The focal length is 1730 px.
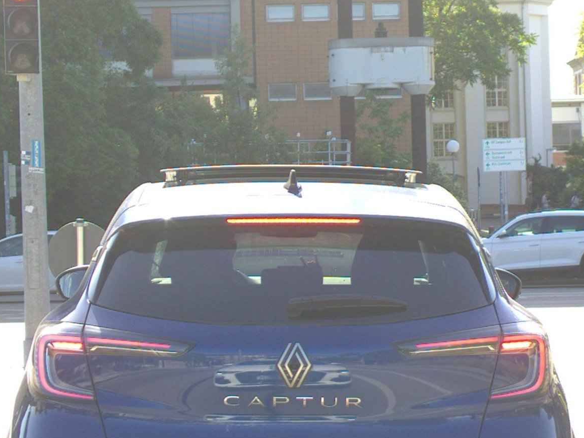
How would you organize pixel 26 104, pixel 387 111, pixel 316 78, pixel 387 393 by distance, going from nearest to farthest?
pixel 387 393, pixel 26 104, pixel 387 111, pixel 316 78

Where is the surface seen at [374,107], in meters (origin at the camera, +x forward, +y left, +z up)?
(67.24, -3.22, 4.31)

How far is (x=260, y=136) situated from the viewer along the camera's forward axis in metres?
41.2

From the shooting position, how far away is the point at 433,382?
4898 mm

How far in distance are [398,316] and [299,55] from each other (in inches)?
2954

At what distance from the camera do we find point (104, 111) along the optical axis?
53064mm

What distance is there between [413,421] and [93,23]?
165 feet

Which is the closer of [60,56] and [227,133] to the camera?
[227,133]

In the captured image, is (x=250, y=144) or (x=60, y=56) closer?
(x=250, y=144)

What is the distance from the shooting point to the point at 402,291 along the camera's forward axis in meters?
4.95

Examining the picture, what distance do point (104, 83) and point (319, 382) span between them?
162 ft

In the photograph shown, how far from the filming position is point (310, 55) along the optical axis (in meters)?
79.5

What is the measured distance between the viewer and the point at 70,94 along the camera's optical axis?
5259 centimetres

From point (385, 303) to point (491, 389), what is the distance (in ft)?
1.28

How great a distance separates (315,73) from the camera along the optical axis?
7949 centimetres

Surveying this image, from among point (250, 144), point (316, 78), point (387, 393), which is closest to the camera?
point (387, 393)

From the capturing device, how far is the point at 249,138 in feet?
135

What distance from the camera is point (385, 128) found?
218ft

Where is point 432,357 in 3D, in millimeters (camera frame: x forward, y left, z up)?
(5009, -407, -399)

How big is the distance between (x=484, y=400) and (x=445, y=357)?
0.55 feet

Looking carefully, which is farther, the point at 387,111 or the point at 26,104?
the point at 387,111

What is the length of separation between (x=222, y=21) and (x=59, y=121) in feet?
91.1

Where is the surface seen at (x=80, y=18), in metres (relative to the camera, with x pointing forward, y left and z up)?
(53.95, 6.57, 6.19)
